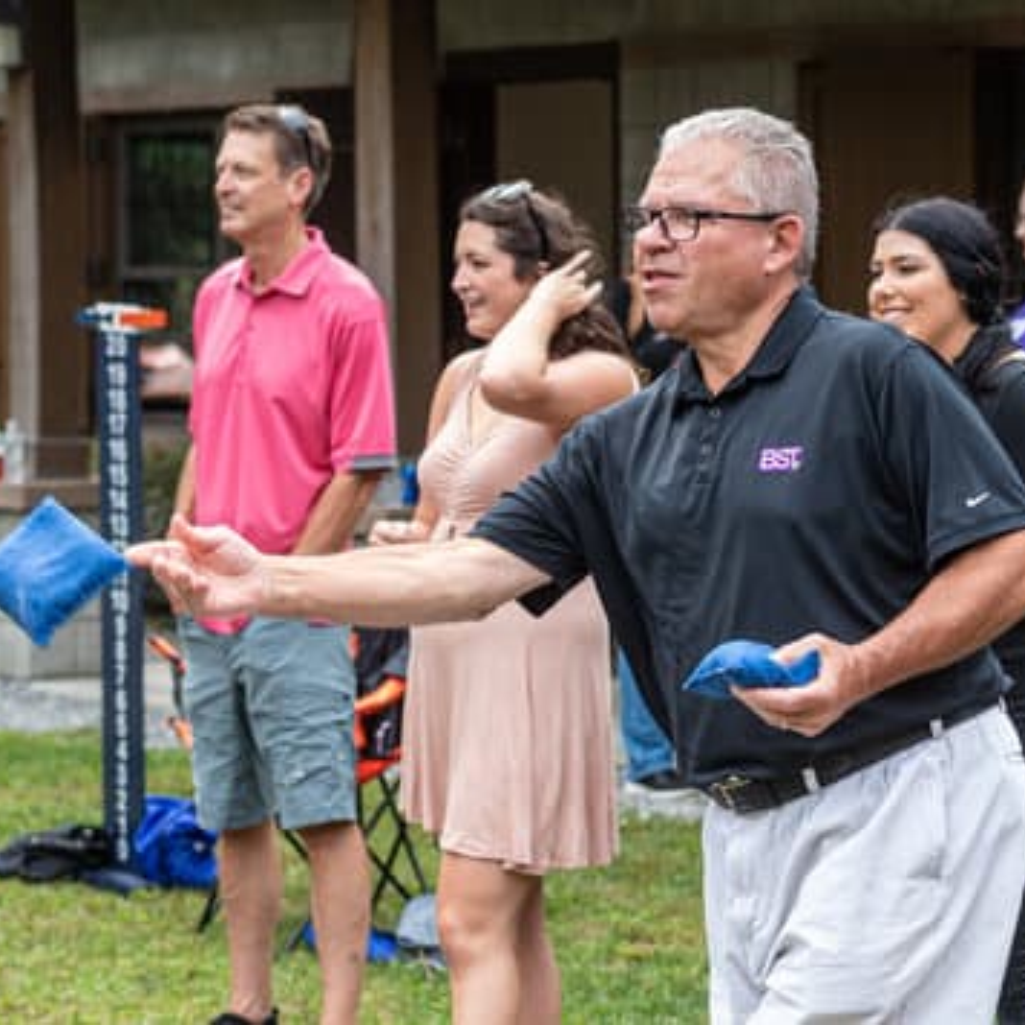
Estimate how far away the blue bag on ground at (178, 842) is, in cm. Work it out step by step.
Opposite edges: (173, 796), (173, 889)
Physical size ≈ 25.3 cm
Size in the image = 889 − 796 = 93 px
Focal length ≈ 5500 px
Distance = focal length × physical size / size in the image = 5500 × 25.3 / 93 = 1496.2 cm
